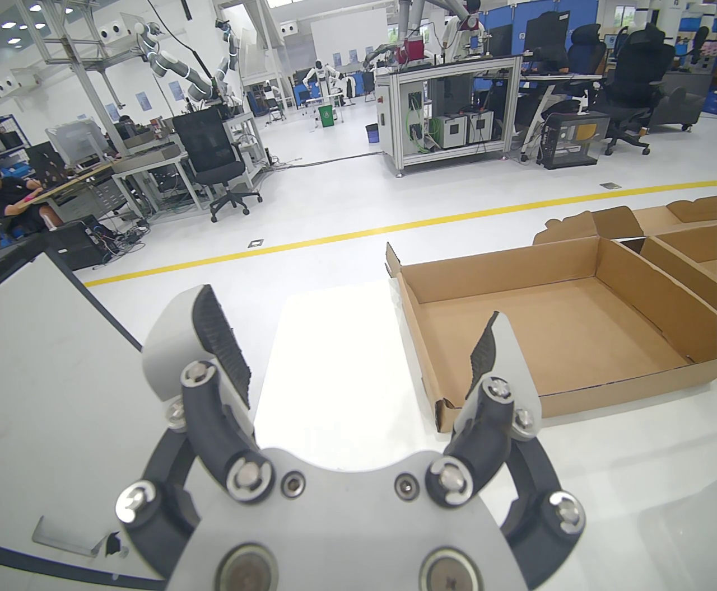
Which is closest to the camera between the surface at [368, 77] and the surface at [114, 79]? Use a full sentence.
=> Between the surface at [368, 77] and the surface at [114, 79], the one closer to the camera is the surface at [114, 79].
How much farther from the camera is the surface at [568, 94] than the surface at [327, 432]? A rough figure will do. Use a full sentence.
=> The camera's distance to the surface at [568, 94] is greater than its distance to the surface at [327, 432] by 2.3 m.
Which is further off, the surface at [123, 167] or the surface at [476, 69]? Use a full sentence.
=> Of the surface at [123, 167] and the surface at [476, 69], the camera is farther from the surface at [123, 167].
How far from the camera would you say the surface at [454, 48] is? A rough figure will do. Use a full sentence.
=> Relative to the camera, the surface at [454, 48] sits at a depth of 2.6 m.
